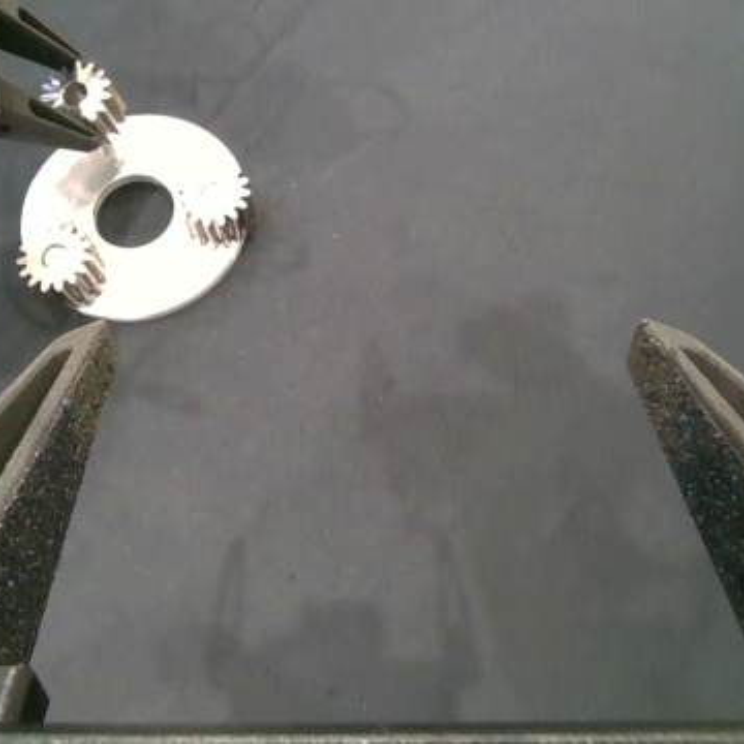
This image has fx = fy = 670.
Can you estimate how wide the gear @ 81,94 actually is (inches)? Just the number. 1.2
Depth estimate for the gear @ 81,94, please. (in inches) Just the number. 14.6
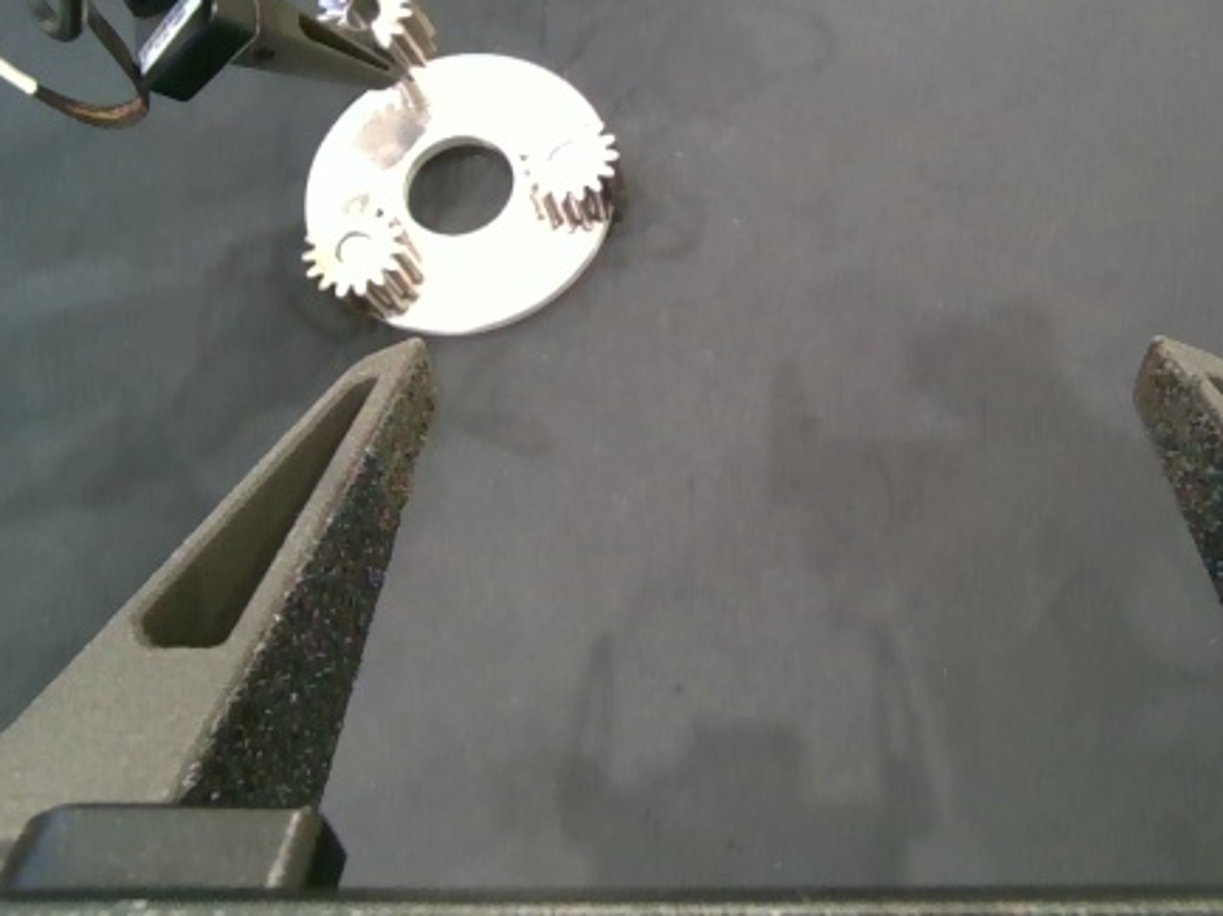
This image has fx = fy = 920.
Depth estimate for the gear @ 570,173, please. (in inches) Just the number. 15.2
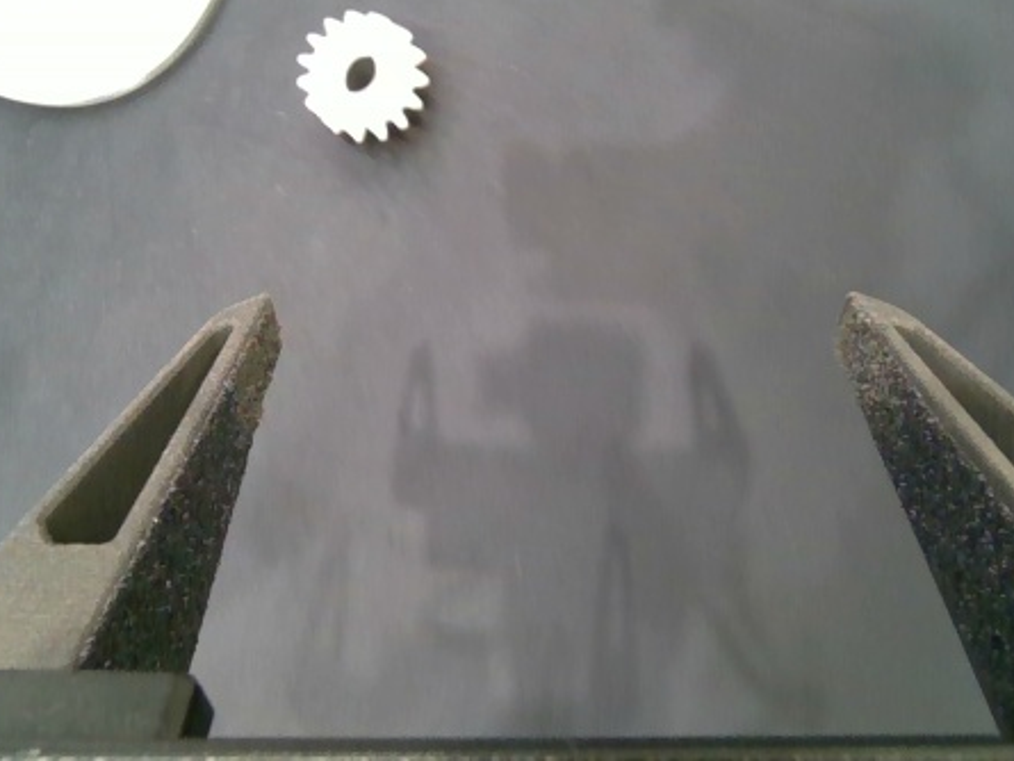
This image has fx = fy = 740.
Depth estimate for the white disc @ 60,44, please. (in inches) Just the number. 11.2
